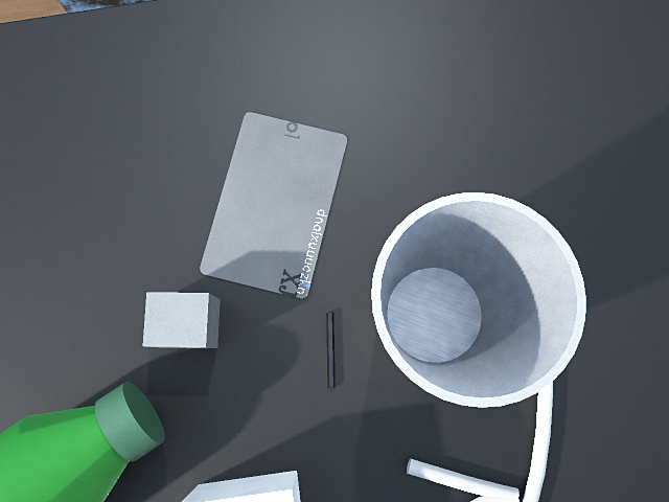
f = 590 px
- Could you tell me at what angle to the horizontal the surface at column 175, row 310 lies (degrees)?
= 0
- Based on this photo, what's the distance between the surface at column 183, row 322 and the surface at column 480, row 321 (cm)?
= 14
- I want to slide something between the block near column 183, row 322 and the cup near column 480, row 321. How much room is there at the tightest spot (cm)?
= 7
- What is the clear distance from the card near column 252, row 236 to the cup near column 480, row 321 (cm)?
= 4
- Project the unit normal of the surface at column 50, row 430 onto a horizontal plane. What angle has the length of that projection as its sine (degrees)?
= 46
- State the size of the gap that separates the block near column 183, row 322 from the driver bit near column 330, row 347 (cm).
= 5
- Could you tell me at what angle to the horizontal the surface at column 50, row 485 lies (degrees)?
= 29
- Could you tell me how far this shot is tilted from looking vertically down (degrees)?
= 10
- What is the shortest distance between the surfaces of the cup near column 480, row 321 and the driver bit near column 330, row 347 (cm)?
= 2
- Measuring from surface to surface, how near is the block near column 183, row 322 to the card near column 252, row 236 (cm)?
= 1
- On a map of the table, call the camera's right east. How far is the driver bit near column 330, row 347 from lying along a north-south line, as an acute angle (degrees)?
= 6
